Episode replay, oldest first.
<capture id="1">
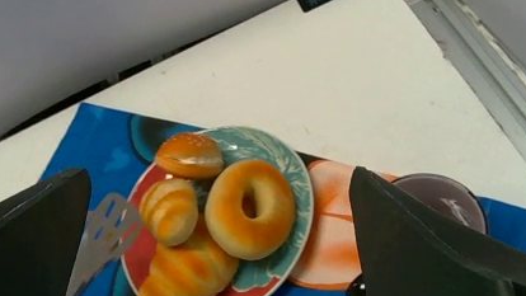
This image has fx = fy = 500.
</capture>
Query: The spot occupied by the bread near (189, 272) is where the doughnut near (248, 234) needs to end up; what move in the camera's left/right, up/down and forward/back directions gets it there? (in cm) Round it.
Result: 5 centimeters to the left, 4 centimeters down and 1 centimeter forward
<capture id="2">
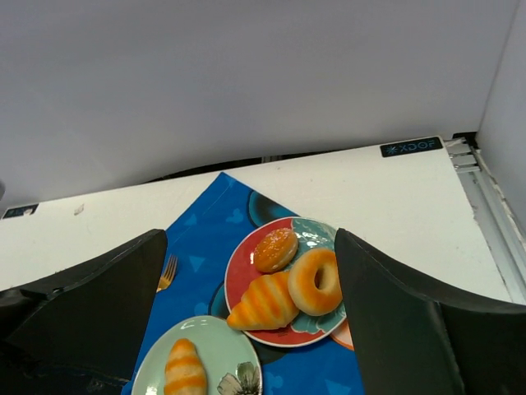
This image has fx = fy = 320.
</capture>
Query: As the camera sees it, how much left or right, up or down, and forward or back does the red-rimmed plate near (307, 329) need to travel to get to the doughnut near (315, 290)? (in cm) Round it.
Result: 1 centimeter to the right, 6 centimeters up and 2 centimeters back
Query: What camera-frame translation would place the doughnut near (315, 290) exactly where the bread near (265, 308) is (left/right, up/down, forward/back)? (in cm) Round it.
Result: 7 centimeters to the left, 3 centimeters down and 1 centimeter forward
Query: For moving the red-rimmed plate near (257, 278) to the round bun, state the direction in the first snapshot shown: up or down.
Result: Up
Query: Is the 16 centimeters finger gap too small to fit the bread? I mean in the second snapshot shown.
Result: No
